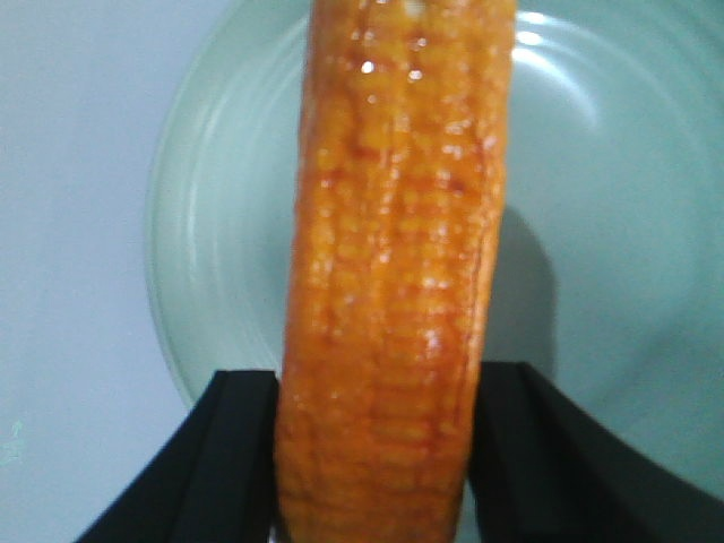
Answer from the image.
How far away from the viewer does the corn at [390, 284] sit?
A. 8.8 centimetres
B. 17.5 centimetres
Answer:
A.
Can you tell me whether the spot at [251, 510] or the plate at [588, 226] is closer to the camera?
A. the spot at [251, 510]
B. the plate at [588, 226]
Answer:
A.
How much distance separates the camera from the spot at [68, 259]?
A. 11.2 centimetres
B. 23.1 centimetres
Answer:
B.
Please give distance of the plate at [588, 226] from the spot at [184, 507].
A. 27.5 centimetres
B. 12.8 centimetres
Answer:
B.
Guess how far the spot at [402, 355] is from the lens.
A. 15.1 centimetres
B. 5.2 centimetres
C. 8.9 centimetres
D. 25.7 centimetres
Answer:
C.
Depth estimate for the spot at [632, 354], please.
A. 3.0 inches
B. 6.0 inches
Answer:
B.
